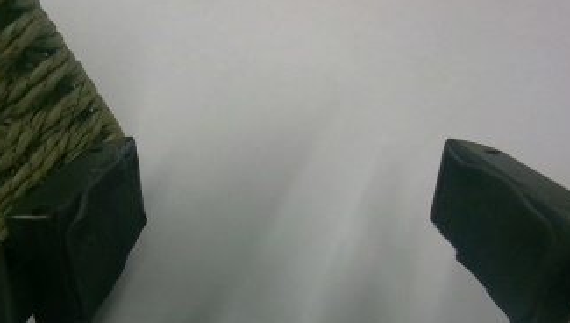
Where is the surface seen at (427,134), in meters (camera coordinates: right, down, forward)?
(0.055, -0.011, 0.153)

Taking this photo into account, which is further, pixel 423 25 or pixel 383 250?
pixel 423 25

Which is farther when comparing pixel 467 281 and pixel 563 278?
pixel 467 281

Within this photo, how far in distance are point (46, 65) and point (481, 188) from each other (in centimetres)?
11.1

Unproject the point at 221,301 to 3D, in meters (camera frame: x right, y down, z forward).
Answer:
(-0.020, 0.044, 0.116)

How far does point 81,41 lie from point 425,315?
18.9 cm

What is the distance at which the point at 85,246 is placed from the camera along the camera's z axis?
0.227ft

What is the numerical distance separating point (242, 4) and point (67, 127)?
122 mm

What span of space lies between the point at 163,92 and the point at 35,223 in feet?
0.36

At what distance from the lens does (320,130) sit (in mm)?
153

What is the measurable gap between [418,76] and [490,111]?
0.03 m

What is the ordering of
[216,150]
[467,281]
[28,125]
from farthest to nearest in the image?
[216,150] > [467,281] > [28,125]

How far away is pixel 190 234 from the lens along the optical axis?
0.421ft

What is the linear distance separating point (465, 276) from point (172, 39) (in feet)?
0.52

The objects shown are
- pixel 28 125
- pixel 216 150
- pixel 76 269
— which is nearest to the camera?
pixel 76 269

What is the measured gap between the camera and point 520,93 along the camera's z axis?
16.6cm

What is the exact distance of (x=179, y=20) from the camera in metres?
0.19

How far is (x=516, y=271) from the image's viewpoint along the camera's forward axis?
75 mm

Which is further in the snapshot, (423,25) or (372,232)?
(423,25)

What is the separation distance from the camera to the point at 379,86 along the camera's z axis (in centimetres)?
16.7

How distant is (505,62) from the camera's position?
17.6 centimetres

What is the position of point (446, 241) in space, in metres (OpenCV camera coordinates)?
(0.053, 0.027, 0.128)

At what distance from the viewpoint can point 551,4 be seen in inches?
7.88
